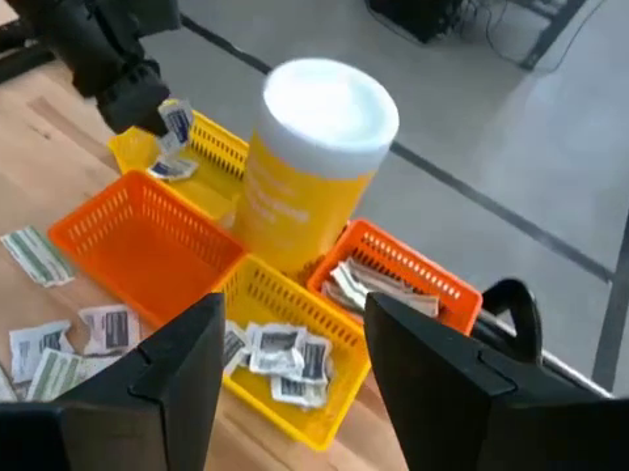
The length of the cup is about 18 cm.
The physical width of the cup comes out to 10 cm.
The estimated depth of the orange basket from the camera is 46 cm.
